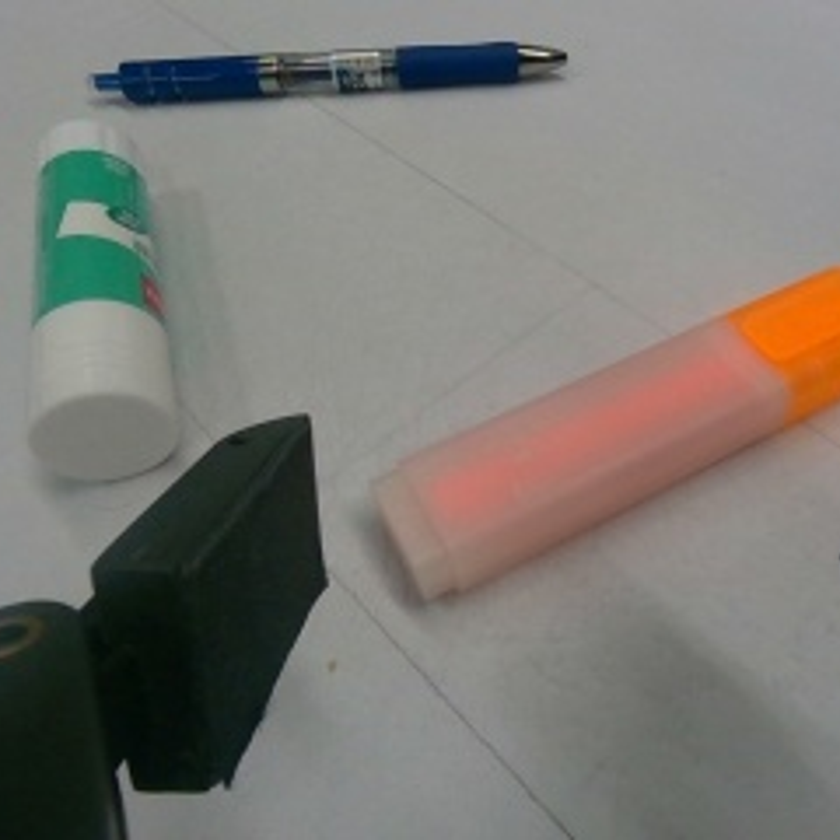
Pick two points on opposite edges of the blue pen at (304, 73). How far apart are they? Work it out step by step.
Physical size ≈ 14.7 cm
Opposite edges: (92, 84), (564, 60)
Apparent size = √((564 − 92)² + (84 − 60)²) = 473 px
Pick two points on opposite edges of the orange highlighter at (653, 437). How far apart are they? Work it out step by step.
Physical size ≈ 2.6 cm
Opposite edges: (617, 365), (675, 481)
Apparent size = √((675 − 617)² + (481 − 365)²) = 130 px
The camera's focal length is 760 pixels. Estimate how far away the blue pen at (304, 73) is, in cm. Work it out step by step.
Depth = focal length × physical size / apparent size = 760 × 14.7 / 473 = 23.6 cm
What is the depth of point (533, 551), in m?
0.139
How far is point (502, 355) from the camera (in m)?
0.174
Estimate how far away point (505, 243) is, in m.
0.198
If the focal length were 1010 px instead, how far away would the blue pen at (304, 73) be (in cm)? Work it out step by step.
Depth = focal length × physical size / apparent size = 1010 × 14.7 / 473 = 31.4 cm
